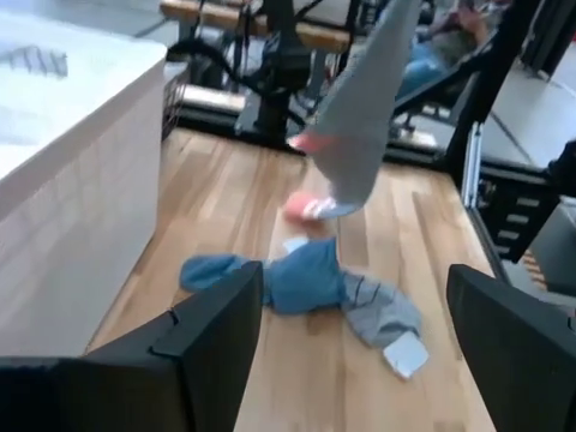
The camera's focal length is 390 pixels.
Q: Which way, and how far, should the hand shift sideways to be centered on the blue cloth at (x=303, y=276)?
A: left by 1.2 inches
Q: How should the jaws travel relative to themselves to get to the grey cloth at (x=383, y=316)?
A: right by 2.3 inches, down by 7.5 inches, forward by 10.5 inches
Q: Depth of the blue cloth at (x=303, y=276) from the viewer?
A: 16.8 inches
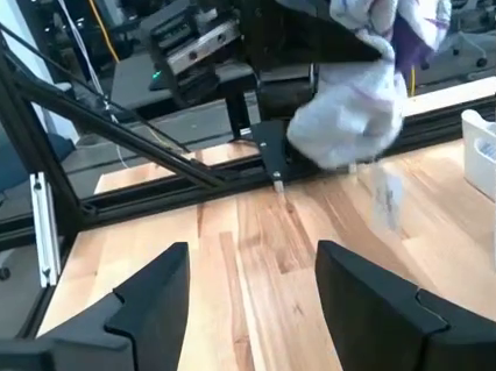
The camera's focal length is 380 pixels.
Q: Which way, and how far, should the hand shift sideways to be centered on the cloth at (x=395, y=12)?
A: right by 2.9 inches
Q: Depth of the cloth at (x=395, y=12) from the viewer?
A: 7.2 inches
